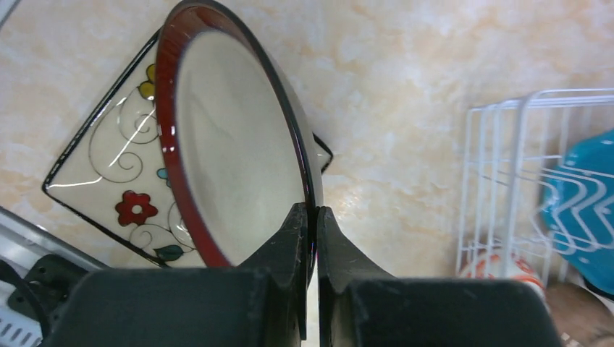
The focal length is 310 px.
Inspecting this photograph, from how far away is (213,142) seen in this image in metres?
0.213

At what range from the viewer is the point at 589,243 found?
362mm

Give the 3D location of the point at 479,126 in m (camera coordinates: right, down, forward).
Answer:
(0.208, -0.058, 0.386)

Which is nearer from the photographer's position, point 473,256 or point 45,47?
point 45,47

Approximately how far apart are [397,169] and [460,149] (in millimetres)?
86

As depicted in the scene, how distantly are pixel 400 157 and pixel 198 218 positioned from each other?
24.0cm

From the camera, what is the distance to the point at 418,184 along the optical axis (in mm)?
388

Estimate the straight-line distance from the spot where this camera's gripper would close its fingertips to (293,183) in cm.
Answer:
2.7

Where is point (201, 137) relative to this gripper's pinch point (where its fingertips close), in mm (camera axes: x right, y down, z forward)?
(-78, -45, 72)

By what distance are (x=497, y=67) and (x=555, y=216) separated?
19.6 centimetres

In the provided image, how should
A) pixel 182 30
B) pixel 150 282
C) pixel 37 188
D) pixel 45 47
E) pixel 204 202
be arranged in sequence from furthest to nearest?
1. pixel 37 188
2. pixel 45 47
3. pixel 204 202
4. pixel 182 30
5. pixel 150 282

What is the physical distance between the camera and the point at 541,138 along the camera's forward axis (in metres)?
0.405

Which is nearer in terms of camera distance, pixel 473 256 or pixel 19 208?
pixel 19 208

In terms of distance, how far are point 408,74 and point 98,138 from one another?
0.341m

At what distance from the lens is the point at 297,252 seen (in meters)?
0.089

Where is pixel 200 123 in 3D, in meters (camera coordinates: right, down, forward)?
(-0.078, -0.035, 0.216)

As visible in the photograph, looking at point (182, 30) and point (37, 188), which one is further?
point (37, 188)

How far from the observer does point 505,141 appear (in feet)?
1.301

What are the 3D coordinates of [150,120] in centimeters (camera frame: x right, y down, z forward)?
(-16.5, -5.4, 31.8)

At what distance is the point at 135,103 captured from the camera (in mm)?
315

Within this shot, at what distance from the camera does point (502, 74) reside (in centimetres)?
37.7

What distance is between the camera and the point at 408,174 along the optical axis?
0.383m

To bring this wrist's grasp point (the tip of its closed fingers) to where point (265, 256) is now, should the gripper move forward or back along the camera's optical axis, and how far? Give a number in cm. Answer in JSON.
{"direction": "back", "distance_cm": 6.3}

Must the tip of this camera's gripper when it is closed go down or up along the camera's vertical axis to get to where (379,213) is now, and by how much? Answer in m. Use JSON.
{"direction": "down", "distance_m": 0.030}

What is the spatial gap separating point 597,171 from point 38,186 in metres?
0.608

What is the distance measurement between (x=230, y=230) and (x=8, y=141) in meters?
0.260

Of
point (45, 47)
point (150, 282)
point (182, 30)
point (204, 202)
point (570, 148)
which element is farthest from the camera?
point (570, 148)
